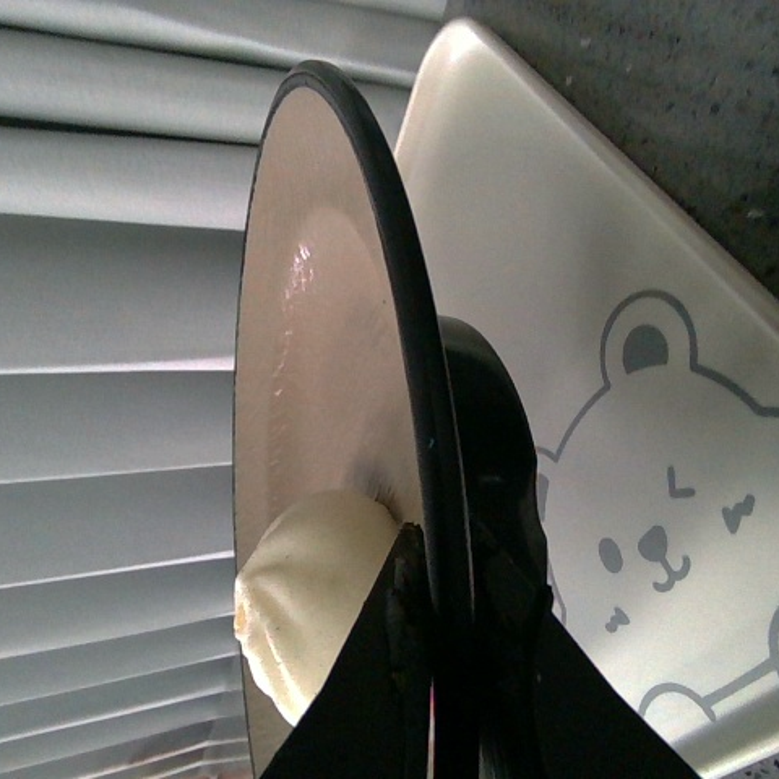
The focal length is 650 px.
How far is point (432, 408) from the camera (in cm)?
7.8
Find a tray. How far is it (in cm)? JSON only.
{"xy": [697, 440], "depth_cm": 15.8}
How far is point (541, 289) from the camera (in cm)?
21.9
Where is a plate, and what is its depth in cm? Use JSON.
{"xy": [325, 292], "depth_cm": 18.7}
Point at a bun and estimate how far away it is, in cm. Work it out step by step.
Position in the image: (304, 602)
Opposite edges: (254, 683), (349, 492)
Span in the image = sqrt((349 - 254)^2 + (683 - 492)^2) = 213 px
Physical span: about 5.0 cm
Depth = focal length * physical span / span in the image = 650 * 5.0 / 213 = 15.3 cm
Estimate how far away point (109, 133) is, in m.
0.310
